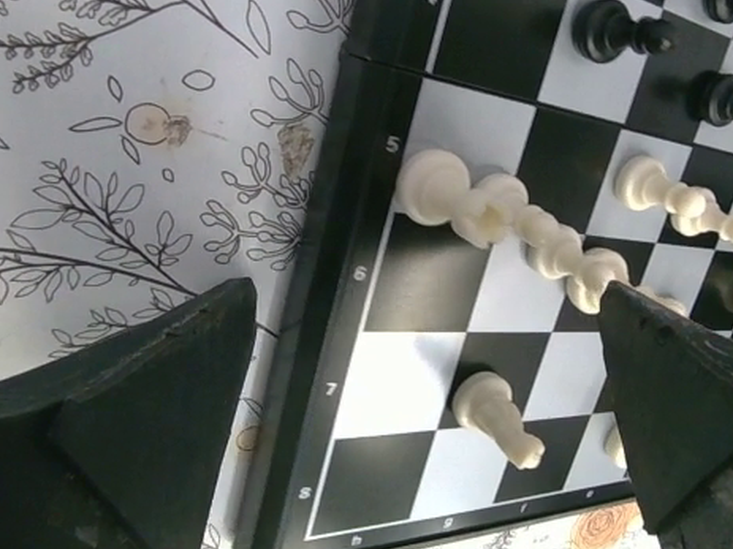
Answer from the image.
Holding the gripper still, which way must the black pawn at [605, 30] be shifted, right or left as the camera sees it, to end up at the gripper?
Left.

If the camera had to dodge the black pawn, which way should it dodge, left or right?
Left.

